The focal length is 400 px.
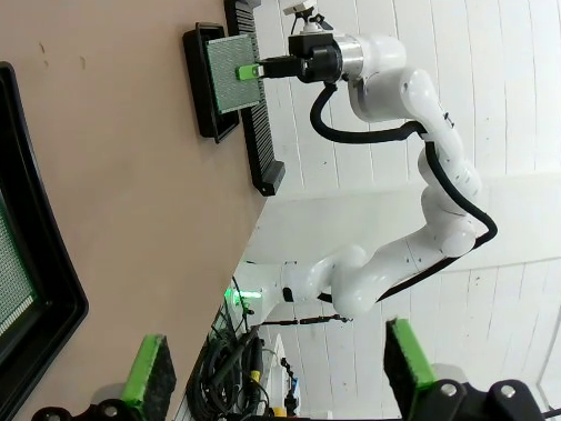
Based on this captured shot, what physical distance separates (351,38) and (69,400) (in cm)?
68.0

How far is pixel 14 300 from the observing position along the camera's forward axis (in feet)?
0.75

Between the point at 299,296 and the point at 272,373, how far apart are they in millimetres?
335

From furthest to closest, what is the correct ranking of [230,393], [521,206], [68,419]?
1. [521,206]
2. [230,393]
3. [68,419]

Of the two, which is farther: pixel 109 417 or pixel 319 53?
pixel 319 53

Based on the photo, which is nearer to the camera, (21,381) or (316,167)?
(21,381)

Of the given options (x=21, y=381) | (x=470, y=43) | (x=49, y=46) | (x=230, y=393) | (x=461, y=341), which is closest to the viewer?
(x=21, y=381)

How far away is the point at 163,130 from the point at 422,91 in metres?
0.43

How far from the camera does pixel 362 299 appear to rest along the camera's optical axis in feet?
3.35

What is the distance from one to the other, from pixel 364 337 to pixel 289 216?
37.57 inches

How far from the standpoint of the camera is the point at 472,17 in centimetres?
168.2

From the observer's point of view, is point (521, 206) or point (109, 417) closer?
point (109, 417)

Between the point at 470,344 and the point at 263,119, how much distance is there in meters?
2.16

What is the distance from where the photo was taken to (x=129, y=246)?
0.39m

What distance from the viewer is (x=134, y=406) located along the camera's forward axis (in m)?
0.10

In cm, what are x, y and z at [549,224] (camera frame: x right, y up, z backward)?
(150.5, -8.1, -189.8)

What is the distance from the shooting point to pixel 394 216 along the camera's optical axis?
2.04 m

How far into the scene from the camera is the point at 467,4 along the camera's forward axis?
5.469ft

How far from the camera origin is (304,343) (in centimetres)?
252.2

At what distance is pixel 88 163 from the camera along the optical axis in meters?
0.33

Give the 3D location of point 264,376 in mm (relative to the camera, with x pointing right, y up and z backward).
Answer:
(-51, -528, -1209)

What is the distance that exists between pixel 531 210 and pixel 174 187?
6.739 ft

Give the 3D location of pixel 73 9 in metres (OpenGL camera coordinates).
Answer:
(-0.187, 0.181, -0.297)
